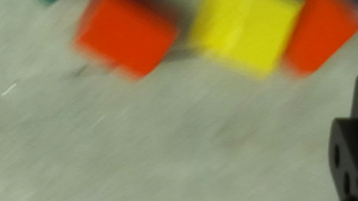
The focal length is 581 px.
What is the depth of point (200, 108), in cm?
34.7
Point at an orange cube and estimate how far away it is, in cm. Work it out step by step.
Location: (321, 28)
Opposite edges: (298, 14), (335, 51)
Apparent size = √((335 − 298)² + (51 − 14)²) = 52 px
Physical size ≈ 2.8 cm
Depth = focal length × physical size / apparent size = 581 × 2.8 / 52 = 31.3 cm
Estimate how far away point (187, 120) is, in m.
0.347
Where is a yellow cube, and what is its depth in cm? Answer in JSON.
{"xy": [245, 23], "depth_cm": 29.6}
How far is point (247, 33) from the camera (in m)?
0.298
